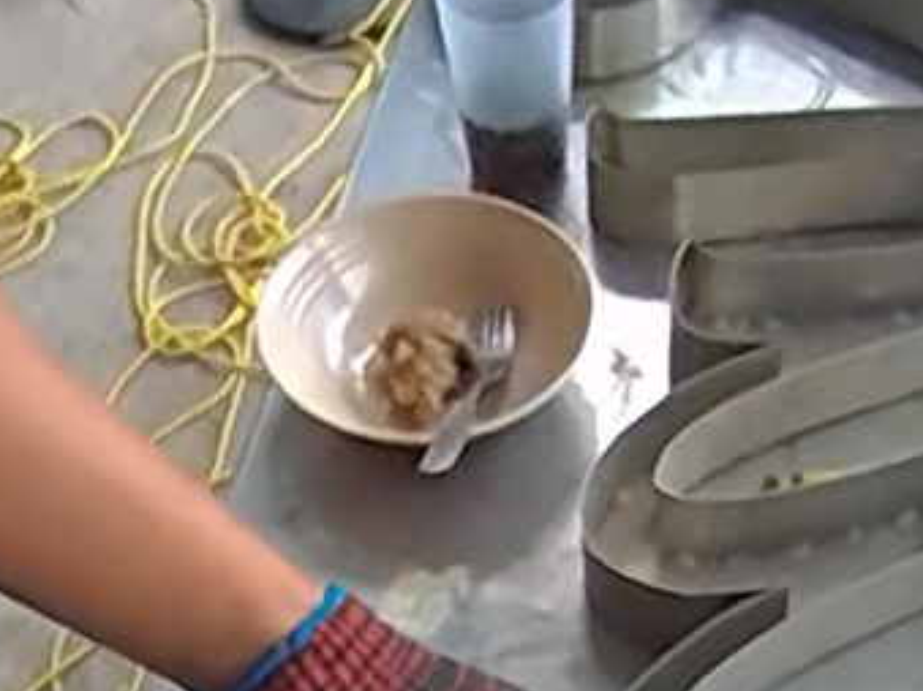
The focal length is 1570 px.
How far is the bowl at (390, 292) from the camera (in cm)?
81.9
